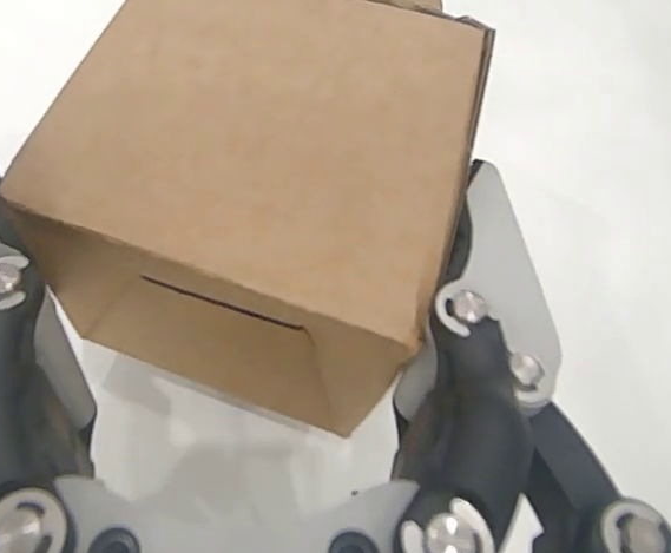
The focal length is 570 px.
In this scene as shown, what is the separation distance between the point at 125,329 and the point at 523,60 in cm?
23.3

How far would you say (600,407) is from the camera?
0.668 ft

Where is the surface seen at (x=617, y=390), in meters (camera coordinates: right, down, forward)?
(0.090, 0.036, 0.207)

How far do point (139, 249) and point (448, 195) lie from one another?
0.054 meters

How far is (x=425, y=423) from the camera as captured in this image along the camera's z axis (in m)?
0.090

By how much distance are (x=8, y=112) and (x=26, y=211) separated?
0.534 feet

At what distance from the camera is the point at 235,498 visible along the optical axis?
17.3cm

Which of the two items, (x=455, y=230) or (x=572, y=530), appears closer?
(x=572, y=530)

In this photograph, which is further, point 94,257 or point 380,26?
point 380,26

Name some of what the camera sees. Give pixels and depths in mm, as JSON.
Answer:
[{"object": "carton", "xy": [247, 163], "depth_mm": 100}]

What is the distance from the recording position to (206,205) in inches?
3.75

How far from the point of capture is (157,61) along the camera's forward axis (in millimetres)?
107

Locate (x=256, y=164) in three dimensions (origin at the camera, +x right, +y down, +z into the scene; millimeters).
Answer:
(-14, -20, 100)

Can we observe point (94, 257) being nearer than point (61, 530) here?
No

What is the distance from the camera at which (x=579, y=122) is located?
26.0 centimetres

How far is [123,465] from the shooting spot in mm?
171

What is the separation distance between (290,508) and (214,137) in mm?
117

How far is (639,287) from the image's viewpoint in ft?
0.743
